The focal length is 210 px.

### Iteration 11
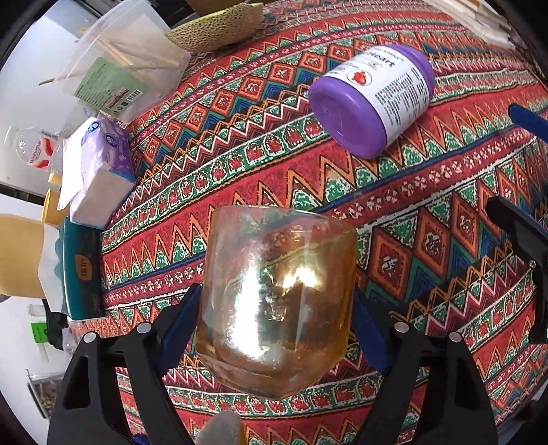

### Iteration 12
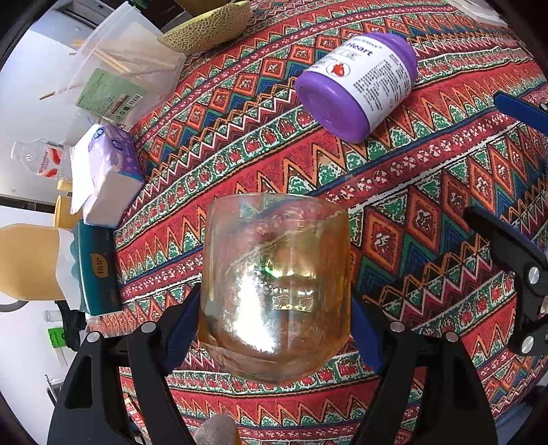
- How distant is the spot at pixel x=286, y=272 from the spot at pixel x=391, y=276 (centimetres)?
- 9.8 centimeters
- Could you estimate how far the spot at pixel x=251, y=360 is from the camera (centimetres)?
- 7.2 centimeters
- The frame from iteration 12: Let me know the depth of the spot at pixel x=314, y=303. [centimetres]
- 7.8 centimeters
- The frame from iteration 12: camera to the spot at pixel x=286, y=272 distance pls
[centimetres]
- 7.7 centimeters
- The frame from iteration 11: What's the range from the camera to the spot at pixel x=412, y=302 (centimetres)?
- 11.4 centimeters
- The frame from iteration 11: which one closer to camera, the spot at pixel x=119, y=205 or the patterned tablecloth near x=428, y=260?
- the patterned tablecloth near x=428, y=260
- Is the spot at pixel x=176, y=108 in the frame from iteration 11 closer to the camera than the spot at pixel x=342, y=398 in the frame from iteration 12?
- no
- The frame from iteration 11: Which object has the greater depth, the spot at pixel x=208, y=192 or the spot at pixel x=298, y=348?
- the spot at pixel x=208, y=192
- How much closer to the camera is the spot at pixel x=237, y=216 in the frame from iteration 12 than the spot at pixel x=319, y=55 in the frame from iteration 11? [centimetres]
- 8.5 centimeters
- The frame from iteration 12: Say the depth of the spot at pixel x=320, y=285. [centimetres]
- 8.0 centimeters
